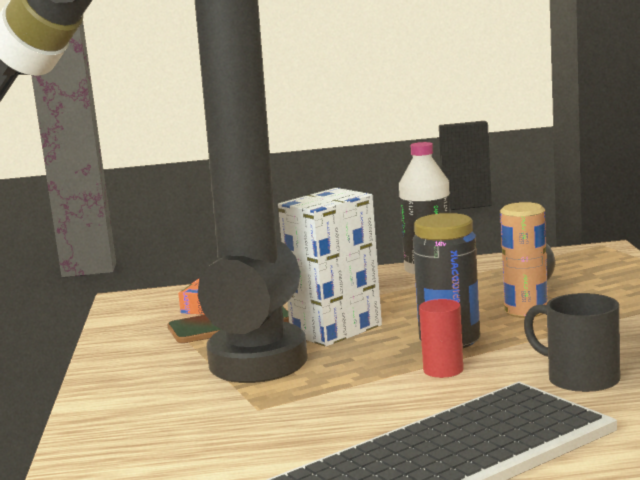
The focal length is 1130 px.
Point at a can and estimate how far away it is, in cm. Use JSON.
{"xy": [523, 257], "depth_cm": 135.5}
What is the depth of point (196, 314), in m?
1.500
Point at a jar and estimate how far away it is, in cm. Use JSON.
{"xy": [448, 267], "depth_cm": 126.5}
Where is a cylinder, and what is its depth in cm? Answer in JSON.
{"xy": [441, 338], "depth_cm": 121.0}
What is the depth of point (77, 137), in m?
3.906
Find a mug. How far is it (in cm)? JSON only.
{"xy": [579, 340], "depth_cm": 114.5}
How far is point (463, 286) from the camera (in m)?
1.275
